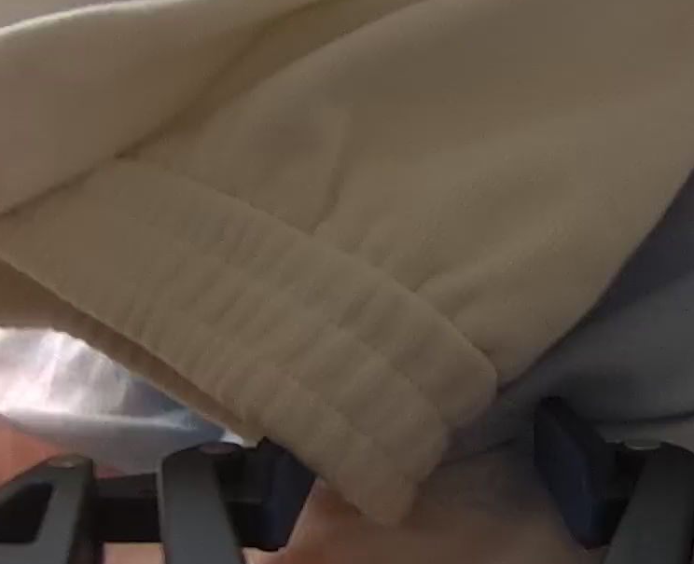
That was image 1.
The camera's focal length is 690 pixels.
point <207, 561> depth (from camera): 2.8 in
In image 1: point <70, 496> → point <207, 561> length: 0.9 in
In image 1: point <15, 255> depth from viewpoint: 4.9 in
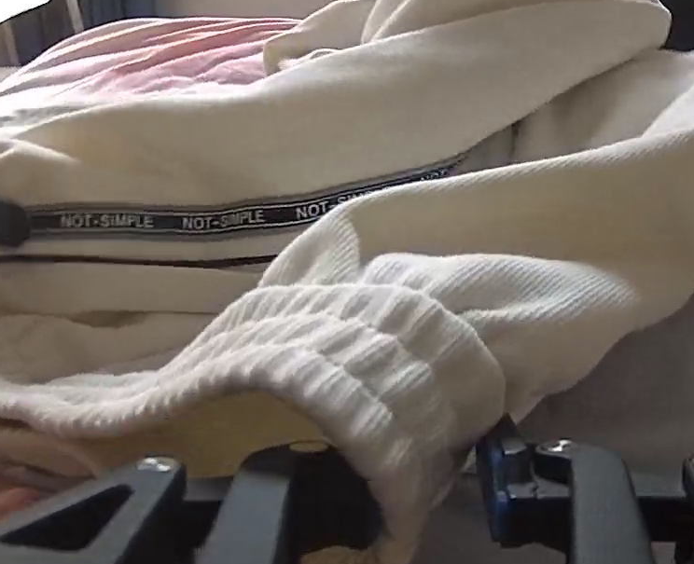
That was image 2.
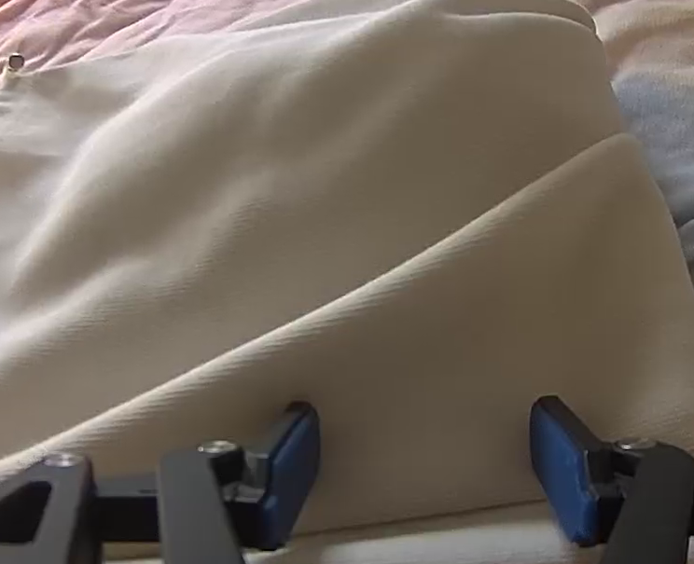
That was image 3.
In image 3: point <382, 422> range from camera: 5.5 in
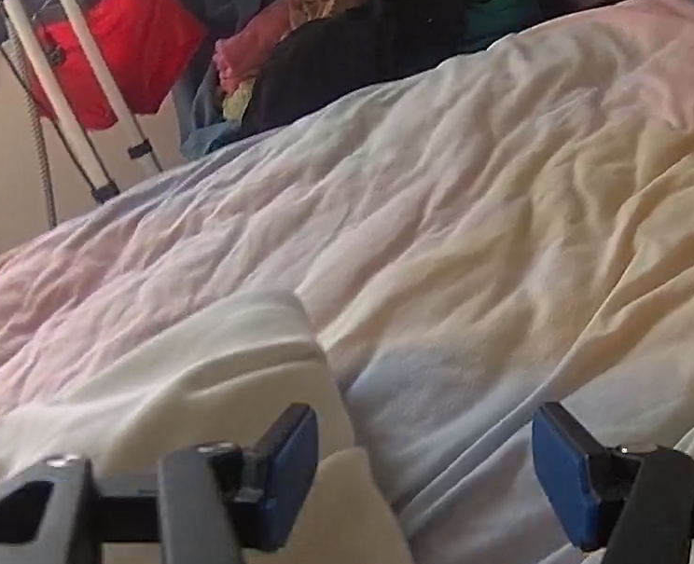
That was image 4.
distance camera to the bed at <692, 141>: 16.4 in
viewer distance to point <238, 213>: 21.8 in
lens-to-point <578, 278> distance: 14.2 in
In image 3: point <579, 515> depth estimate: 3.8 in
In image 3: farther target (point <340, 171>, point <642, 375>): Point <340, 171>
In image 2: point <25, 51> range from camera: 72.5 in
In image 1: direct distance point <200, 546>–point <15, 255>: 3.1 in
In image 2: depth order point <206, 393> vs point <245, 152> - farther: Point <245, 152>
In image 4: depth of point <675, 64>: 19.4 in
